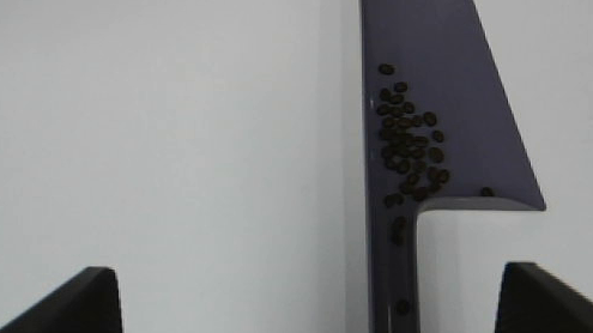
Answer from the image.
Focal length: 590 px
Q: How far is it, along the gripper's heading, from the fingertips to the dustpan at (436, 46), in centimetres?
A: roughly 35.5 centimetres
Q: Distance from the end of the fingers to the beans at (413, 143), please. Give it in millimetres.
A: roughly 313 millimetres
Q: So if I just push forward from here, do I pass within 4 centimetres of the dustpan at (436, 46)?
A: no
